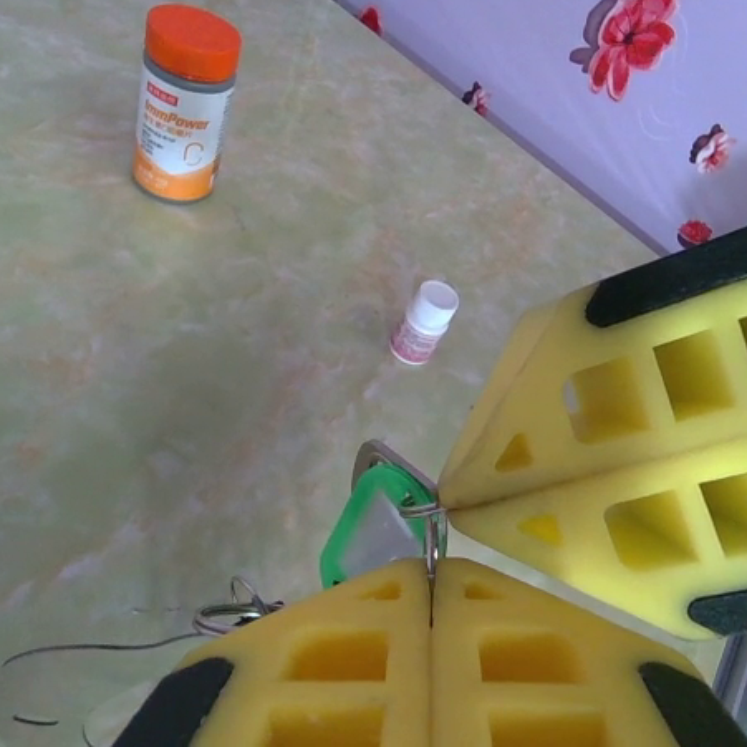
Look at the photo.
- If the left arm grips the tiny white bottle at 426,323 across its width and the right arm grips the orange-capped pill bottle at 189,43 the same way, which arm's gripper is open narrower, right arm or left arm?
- left arm
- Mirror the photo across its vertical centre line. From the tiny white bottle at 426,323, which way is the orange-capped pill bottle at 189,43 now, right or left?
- right
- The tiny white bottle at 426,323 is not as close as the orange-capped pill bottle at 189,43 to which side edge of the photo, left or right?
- left
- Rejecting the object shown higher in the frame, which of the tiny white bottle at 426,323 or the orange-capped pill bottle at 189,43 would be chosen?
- the tiny white bottle
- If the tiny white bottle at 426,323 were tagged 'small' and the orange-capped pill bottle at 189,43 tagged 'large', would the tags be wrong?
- no
